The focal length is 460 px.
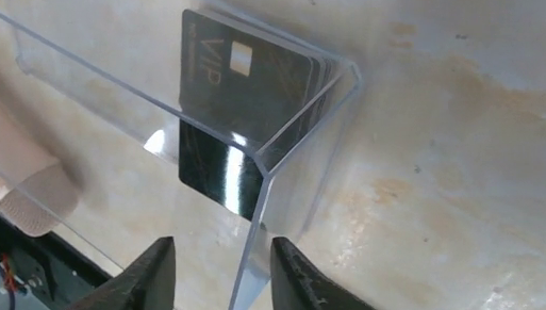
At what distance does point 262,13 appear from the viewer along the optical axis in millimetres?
163

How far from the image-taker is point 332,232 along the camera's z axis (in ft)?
0.65

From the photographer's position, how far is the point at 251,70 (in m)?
0.18

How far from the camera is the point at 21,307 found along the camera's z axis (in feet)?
1.78

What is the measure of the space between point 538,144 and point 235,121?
107 millimetres

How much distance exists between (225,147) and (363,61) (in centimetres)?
7.3

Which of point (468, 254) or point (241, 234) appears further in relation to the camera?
point (241, 234)

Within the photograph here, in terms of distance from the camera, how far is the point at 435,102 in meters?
0.15

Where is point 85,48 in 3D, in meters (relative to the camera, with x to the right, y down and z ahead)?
(-0.093, -0.053, 0.224)

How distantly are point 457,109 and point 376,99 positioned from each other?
25mm

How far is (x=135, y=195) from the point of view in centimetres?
26.9

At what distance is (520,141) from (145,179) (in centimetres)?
18.6

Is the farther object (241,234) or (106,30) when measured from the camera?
(241,234)

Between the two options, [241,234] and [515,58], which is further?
[241,234]

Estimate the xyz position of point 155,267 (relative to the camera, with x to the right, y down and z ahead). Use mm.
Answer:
(-28, 27, 108)

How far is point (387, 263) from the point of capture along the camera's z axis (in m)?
0.19

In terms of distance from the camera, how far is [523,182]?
145 millimetres

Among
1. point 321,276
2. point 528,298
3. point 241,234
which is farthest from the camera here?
point 241,234

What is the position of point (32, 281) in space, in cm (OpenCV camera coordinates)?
(-24.9, 13.1, 45.0)

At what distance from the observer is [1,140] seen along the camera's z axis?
274 mm

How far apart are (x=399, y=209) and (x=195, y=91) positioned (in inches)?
3.79

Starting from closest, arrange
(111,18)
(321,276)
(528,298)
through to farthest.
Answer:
(321,276) < (528,298) < (111,18)

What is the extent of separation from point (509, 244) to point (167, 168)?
0.16 m
